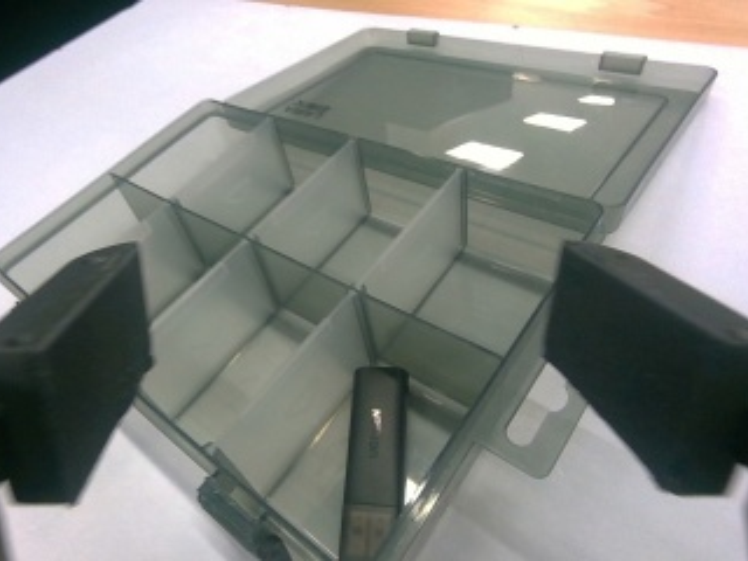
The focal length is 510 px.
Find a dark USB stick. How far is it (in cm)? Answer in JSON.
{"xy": [372, 461], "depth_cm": 15.1}
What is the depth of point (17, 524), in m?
0.175
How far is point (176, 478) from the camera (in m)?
0.173
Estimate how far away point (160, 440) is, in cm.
18.3
